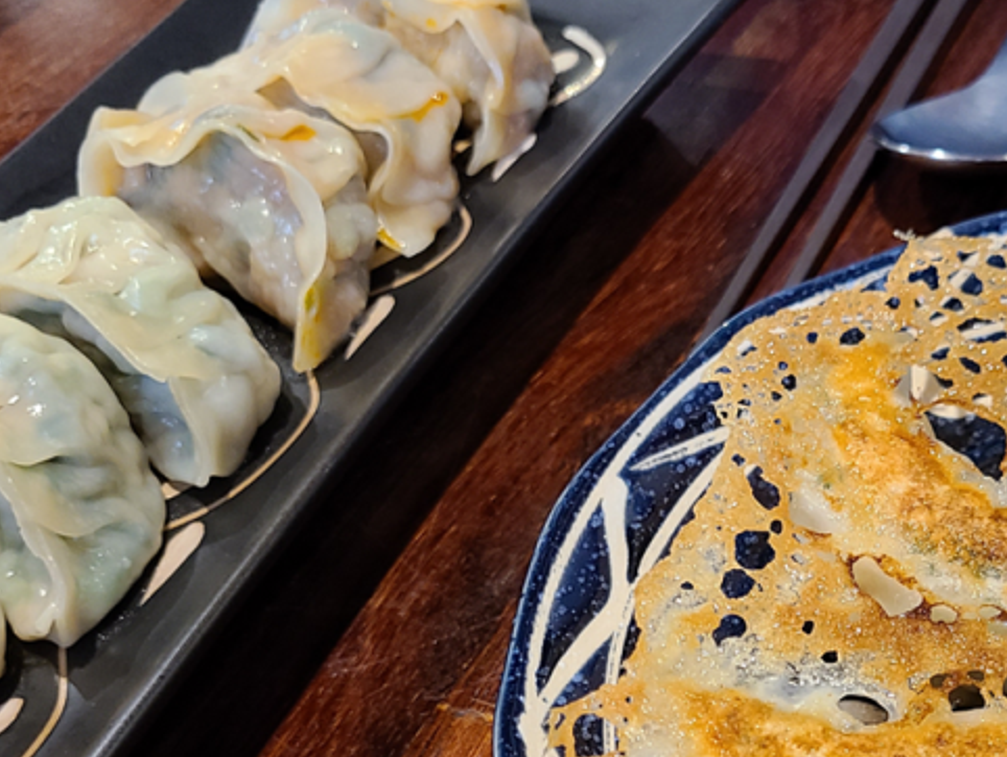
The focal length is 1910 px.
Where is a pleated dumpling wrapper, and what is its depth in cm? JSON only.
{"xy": [354, 101], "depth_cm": 44.5}
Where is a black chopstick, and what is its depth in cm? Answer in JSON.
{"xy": [874, 74], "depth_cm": 48.1}
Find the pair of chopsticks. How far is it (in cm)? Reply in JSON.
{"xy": [882, 53], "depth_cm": 48.6}
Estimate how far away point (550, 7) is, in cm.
49.4
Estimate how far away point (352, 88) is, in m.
0.446
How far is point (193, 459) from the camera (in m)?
0.391
